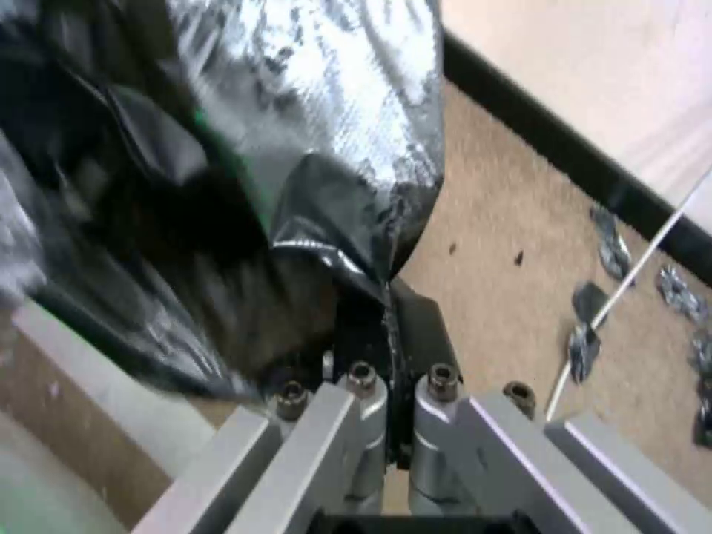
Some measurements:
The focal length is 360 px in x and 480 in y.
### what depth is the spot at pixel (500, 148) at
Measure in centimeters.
59.9 centimeters

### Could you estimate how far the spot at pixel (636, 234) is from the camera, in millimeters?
595 millimeters

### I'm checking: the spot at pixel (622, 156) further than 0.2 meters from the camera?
yes

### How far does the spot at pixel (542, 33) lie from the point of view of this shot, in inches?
19.9 inches

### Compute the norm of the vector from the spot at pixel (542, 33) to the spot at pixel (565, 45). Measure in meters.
0.034 meters

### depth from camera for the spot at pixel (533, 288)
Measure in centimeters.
52.9 centimeters

